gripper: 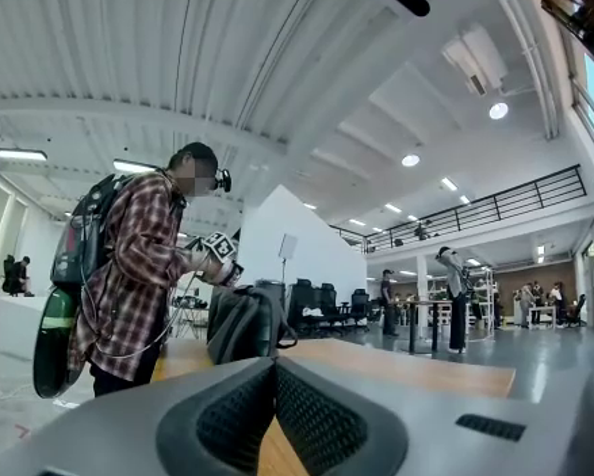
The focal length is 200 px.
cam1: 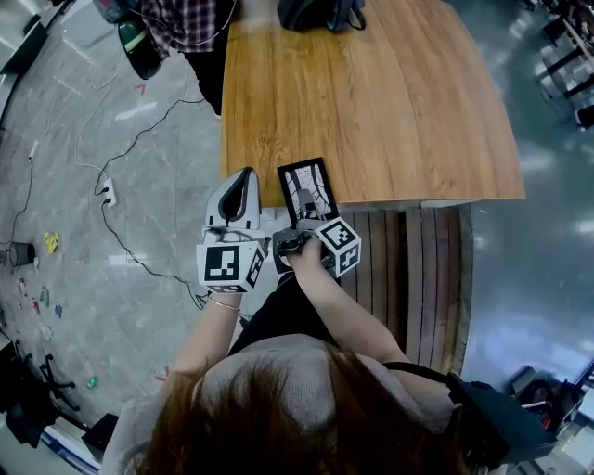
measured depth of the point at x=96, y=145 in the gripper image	2.09 m.
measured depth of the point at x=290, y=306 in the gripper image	3.82 m.
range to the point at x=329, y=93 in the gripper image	1.82 m.
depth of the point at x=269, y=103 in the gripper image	2.02 m.
